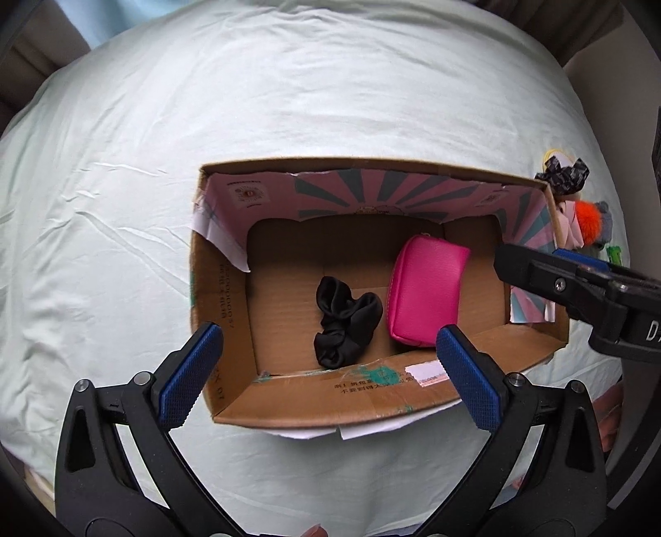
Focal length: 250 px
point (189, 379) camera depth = 7.5 cm
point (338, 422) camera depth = 13.3 cm
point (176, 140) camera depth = 24.3 cm
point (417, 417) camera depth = 13.8 cm
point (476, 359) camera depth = 7.7 cm
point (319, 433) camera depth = 13.7 cm
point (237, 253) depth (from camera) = 19.3 cm
